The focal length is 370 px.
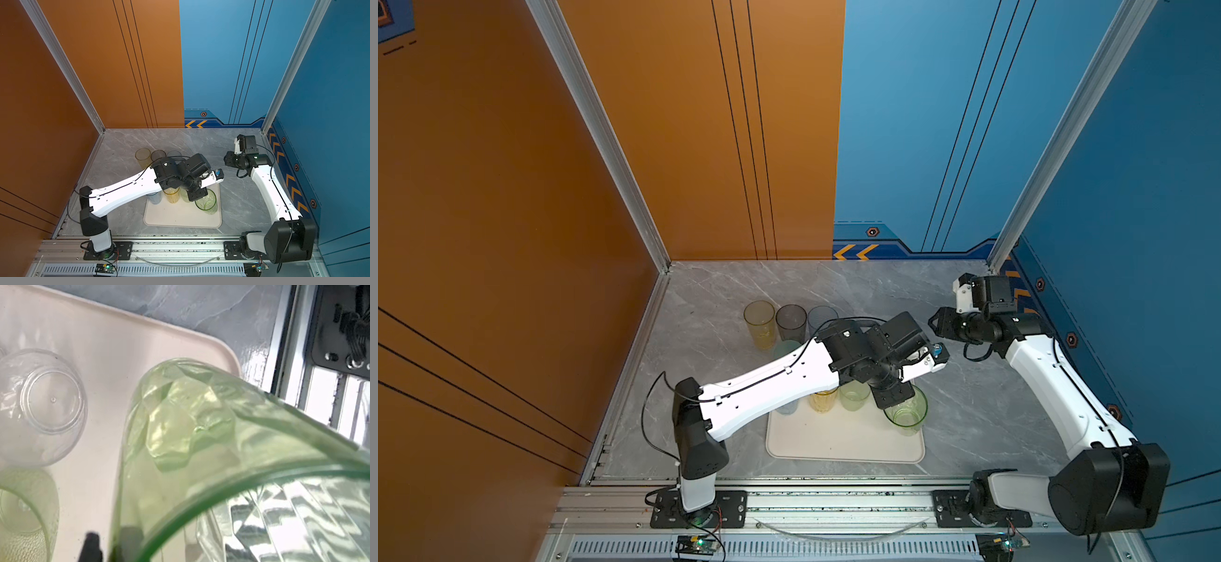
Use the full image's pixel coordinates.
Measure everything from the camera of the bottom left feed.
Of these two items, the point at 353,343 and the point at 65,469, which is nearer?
the point at 65,469

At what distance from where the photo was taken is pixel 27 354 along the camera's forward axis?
299mm

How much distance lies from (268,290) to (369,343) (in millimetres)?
92

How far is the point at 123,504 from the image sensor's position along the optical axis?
0.320 feet

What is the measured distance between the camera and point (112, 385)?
31.4 centimetres

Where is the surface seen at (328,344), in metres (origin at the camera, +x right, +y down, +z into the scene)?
(0.119, -0.066, 0.338)

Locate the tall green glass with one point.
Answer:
[312,523]

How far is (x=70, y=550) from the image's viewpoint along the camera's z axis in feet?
1.065

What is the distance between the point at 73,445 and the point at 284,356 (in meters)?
0.197

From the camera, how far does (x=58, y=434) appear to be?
31.2cm

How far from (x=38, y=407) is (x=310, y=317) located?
0.818 ft

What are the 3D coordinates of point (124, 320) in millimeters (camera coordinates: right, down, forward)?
(-53, -84, 308)

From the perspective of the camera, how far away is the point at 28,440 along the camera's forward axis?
30.8 centimetres

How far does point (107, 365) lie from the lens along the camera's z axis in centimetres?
31.1

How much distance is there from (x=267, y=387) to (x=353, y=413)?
75mm

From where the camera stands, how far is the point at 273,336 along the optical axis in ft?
1.098
